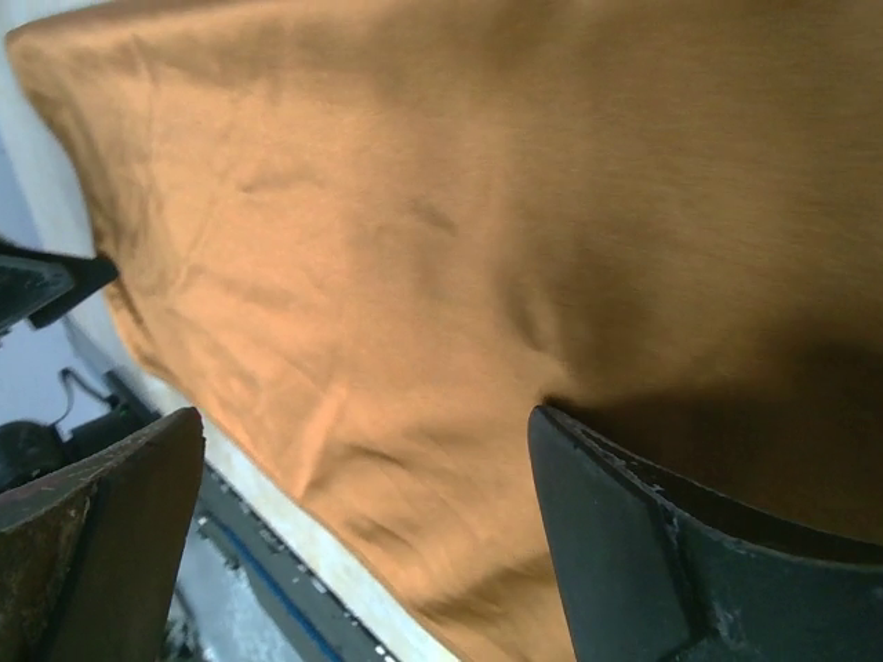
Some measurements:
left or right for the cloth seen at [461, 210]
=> Right, as far as I can tell.
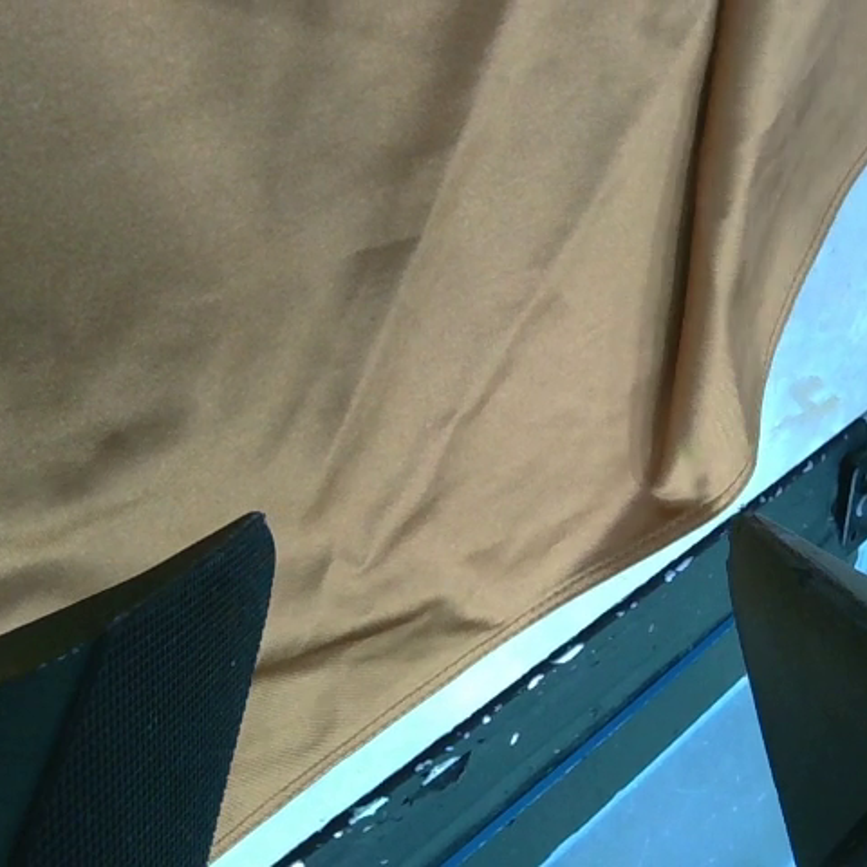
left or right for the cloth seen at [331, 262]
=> Left, as far as I can tell.
